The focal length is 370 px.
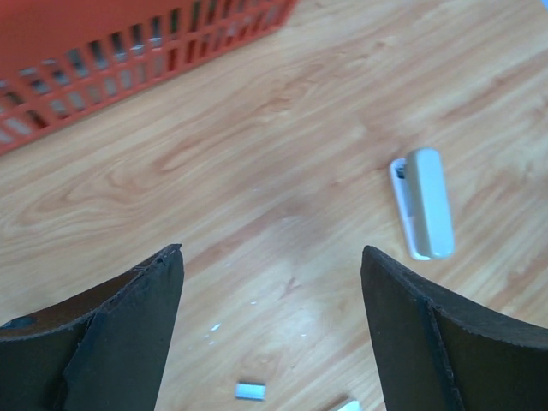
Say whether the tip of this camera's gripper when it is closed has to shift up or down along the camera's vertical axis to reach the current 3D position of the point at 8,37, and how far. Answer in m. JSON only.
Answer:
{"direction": "up", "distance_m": 0.109}

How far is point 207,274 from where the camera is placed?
0.327 metres

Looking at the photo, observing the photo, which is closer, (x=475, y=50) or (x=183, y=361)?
(x=183, y=361)

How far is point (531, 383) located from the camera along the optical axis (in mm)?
52

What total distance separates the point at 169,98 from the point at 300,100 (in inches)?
5.18

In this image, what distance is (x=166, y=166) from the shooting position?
341 mm

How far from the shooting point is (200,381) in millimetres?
306

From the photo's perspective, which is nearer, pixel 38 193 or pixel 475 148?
pixel 38 193

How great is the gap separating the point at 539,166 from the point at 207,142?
38.6 cm

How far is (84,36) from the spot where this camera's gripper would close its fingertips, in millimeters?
188

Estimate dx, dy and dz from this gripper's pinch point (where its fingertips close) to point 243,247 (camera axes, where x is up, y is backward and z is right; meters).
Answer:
(-0.019, -0.190, -0.027)

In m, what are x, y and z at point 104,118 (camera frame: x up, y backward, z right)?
(0.080, -0.339, -0.156)

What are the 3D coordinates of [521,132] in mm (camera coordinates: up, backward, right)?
(88, -439, 297)

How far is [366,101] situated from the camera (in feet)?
1.323

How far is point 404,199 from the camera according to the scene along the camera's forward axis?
0.371 m

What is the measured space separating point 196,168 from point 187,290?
112 millimetres

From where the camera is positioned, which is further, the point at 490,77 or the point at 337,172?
the point at 490,77

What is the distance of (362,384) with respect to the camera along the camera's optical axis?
332 millimetres

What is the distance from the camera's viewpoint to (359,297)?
0.350m

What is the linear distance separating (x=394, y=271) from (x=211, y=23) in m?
0.269

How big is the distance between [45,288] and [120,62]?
190 mm

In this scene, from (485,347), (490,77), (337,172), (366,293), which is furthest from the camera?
(490,77)

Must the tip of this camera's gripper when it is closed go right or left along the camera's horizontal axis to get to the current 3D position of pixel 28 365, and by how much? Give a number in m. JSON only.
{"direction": "left", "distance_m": 0.036}

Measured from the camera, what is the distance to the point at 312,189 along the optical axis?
1.200 ft

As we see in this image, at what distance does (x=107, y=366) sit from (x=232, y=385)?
0.843ft

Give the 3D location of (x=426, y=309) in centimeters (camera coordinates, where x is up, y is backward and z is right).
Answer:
(-2.5, -8.7, 3.6)

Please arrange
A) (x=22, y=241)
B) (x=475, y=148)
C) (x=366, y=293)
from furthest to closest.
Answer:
(x=475, y=148) → (x=22, y=241) → (x=366, y=293)
